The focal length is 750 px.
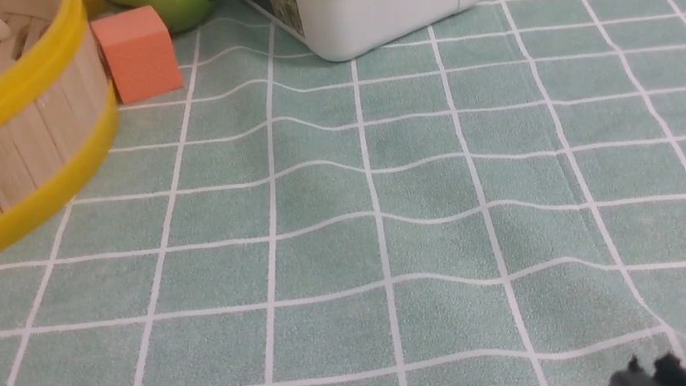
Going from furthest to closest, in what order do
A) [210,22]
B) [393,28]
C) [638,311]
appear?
1. [210,22]
2. [393,28]
3. [638,311]

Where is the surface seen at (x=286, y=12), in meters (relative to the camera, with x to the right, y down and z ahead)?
(-0.033, -0.105, 0.445)

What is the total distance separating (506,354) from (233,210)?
0.143 meters

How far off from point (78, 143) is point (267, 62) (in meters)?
0.122

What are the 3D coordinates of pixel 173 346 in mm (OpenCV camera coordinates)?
(-65, 59, 285)

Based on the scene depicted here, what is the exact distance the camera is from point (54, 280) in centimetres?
32.0

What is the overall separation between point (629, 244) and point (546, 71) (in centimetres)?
13.6

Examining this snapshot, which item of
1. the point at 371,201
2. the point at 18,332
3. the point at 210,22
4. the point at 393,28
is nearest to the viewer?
the point at 18,332

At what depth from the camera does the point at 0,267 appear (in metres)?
0.329

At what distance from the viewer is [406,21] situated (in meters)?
0.438

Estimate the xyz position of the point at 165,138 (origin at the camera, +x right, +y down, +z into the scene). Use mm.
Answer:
(-92, -28, 394)

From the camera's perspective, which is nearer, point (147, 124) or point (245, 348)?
point (245, 348)

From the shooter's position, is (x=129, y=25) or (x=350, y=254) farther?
(x=129, y=25)

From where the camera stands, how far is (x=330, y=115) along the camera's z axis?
0.395 metres

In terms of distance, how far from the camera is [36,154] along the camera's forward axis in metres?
0.338

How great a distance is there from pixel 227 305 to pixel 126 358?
0.043 m

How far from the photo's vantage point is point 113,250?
33.1 cm

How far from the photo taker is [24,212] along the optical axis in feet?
1.115

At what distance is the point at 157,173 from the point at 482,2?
0.231 meters

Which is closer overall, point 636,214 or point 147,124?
point 636,214

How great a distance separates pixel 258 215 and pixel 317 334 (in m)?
0.077

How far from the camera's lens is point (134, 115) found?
414 millimetres

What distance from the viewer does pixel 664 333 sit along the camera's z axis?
10.42 inches
